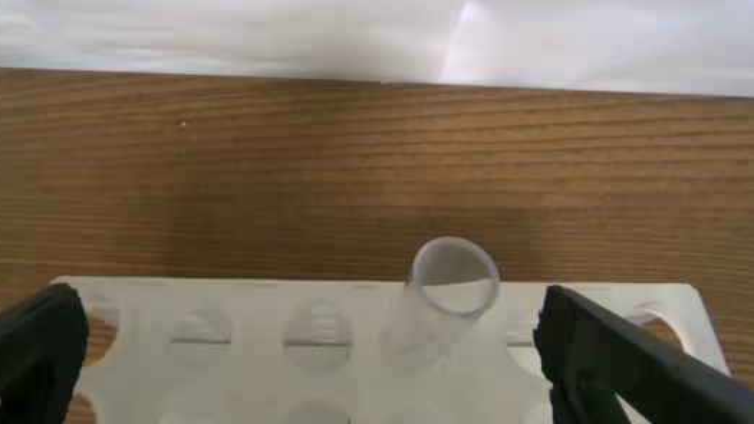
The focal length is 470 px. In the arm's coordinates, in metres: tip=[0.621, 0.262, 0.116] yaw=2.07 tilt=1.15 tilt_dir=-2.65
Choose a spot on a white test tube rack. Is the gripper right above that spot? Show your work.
White test tube rack: at (326, 352)
Spot straight below the gripper: (319, 341)
Error right in the picture ≈ 0.002 m
Error up in the picture ≈ -0.002 m
Picture right, in the arm's axes = (cos(yaw), sin(yaw)) = (cos(2.07), sin(2.07)) = (-0.479, 0.878)
Picture up, in the arm's axes = (-sin(yaw), cos(yaw)) = (-0.878, -0.479)
Move = error right * picture right + error up * picture up = 0.002 * (-0.479, 0.878) + (-0.002) * (-0.878, -0.479) = (0.001, 0.003) m
Target = tip + move = (0.621, 0.262) + (0.001, 0.003) = (0.622, 0.265) m
Distance to move = sqrt(0.001^2 + 0.003^2) = 0.003 m
Lined up (within 0.02 m)? 0.003 < 0.02, so yes
